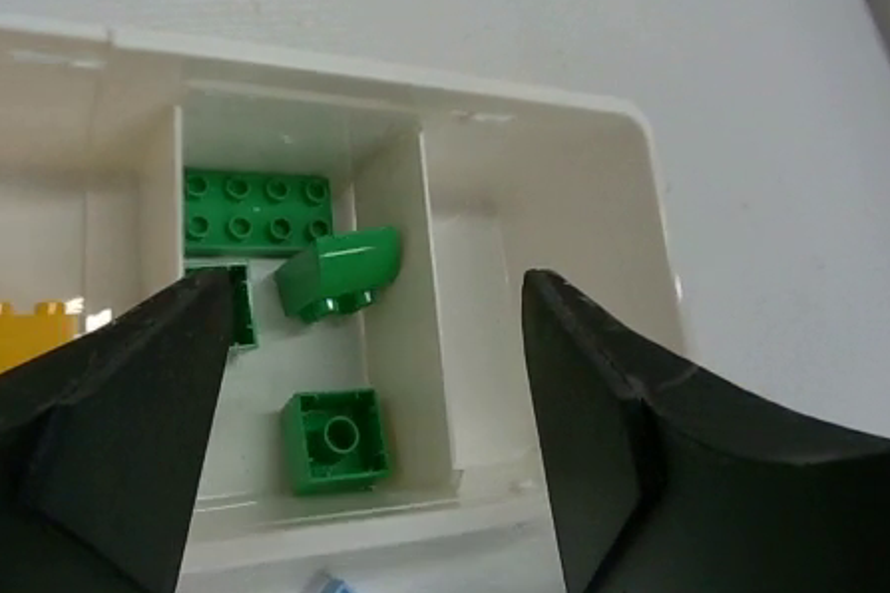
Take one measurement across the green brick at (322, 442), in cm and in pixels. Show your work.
Physical span ≈ 3.6 cm
Edges: (285, 446), (384, 436)
Apparent span = √((384 − 285)² + (446 − 436)²) = 100 px
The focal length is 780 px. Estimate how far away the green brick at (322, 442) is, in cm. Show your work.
Depth = focal length × physical span / apparent span = 780 × 3.6 / 100 = 28.1 cm
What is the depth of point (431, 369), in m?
0.265
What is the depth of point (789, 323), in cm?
44.9
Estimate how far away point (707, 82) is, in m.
0.481
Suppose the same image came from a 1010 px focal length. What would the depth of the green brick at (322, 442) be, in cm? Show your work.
Depth = focal length × physical span / apparent span = 1010 × 3.6 / 100 = 36.4 cm
